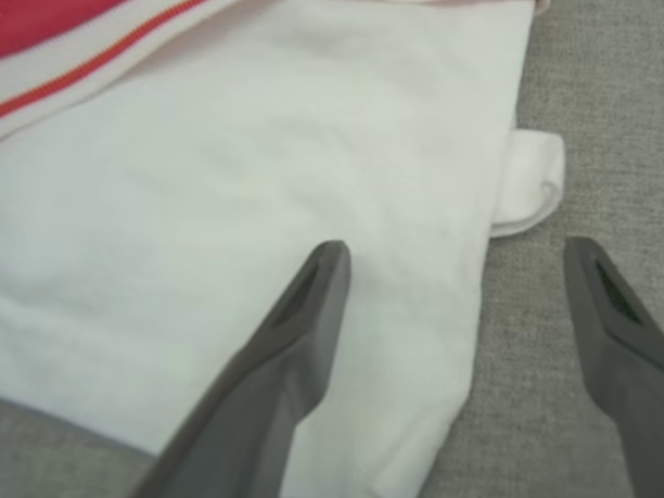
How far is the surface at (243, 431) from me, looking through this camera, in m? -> 0.073 m
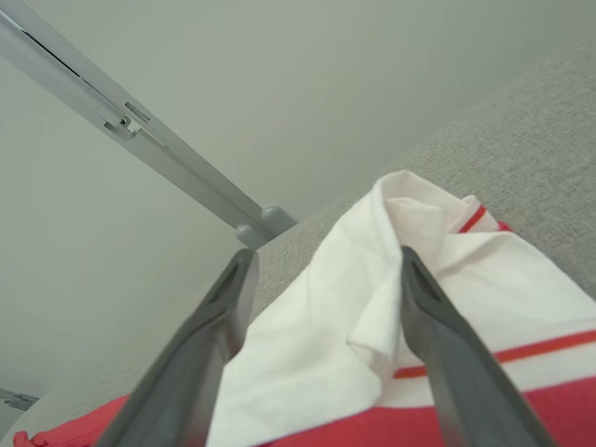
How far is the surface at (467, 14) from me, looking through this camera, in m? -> 0.426 m
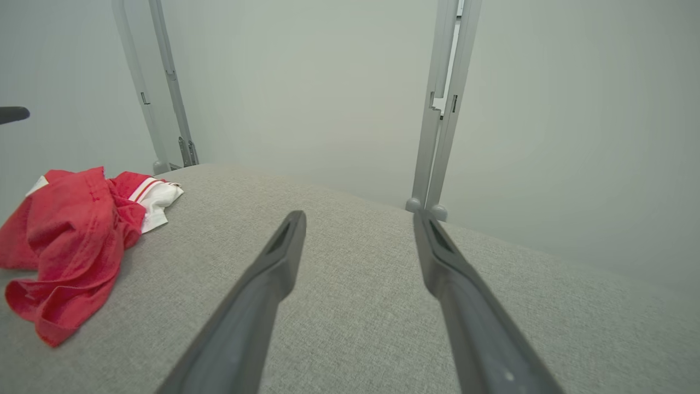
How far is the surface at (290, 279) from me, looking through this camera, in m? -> 0.083 m
